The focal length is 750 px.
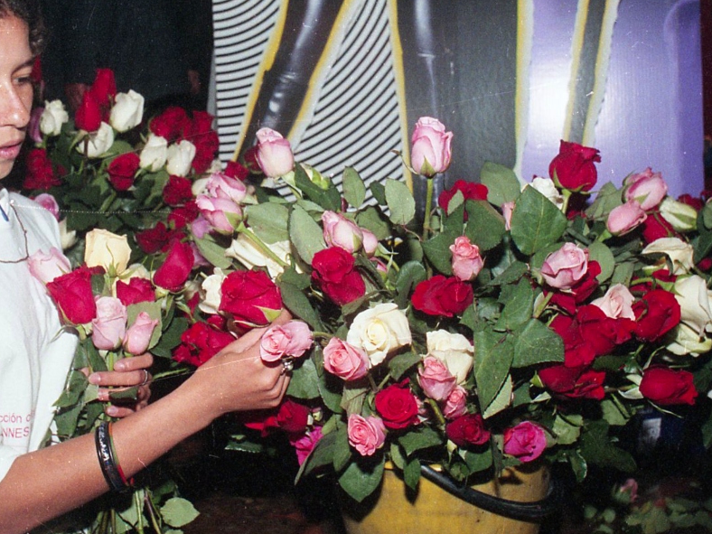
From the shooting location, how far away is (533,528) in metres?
1.09

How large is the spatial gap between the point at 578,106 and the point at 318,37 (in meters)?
0.56

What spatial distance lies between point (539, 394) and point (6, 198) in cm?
85

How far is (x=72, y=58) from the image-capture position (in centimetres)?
178

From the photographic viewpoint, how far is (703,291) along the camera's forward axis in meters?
1.02

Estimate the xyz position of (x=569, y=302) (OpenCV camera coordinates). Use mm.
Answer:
(254, 42, 938)

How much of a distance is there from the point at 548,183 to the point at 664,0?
0.74m

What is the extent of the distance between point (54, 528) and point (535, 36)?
4.17 ft

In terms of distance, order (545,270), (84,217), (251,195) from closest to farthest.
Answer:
(545,270)
(251,195)
(84,217)

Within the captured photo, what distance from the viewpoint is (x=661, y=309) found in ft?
3.05

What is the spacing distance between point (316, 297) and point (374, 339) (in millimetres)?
166

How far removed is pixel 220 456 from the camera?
64.9 inches

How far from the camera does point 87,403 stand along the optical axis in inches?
41.0

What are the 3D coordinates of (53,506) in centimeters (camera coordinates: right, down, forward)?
(-37, 29, 90)

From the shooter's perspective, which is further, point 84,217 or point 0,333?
point 84,217

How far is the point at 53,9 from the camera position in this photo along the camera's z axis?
1666 millimetres

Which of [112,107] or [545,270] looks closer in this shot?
[545,270]

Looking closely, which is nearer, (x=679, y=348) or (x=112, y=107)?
(x=679, y=348)

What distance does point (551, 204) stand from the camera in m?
0.95

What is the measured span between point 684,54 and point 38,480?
4.61ft

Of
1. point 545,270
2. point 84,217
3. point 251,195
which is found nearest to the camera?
point 545,270

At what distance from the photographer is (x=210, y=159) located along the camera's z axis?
1601 mm

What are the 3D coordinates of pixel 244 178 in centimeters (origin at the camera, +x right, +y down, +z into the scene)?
(-21, -16, 136)
